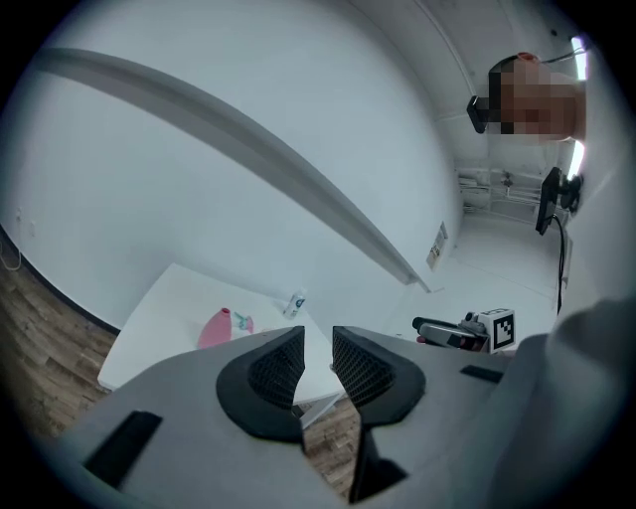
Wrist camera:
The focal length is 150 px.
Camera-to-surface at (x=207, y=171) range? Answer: Relative to the camera, the surface at (x=207, y=171) sits at a depth of 558 mm.
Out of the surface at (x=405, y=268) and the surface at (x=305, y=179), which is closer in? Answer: Between the surface at (x=405, y=268) and the surface at (x=305, y=179), the one closer to the camera is the surface at (x=305, y=179).
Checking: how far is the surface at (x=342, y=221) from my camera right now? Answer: The camera is separated from the surface at (x=342, y=221) by 996 mm.
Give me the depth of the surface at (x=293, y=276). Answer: From where the picture was taken, the surface at (x=293, y=276) is about 939 mm away.
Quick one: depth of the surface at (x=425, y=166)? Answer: Along the camera's viewing axis, the surface at (x=425, y=166) is 1075 mm out.
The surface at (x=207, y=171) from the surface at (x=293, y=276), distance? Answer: Taking depth into account, the surface at (x=207, y=171) and the surface at (x=293, y=276) are 752 mm apart.
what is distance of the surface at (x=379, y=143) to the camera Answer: Seen from the camera, the surface at (x=379, y=143) lies at a depth of 783 mm.
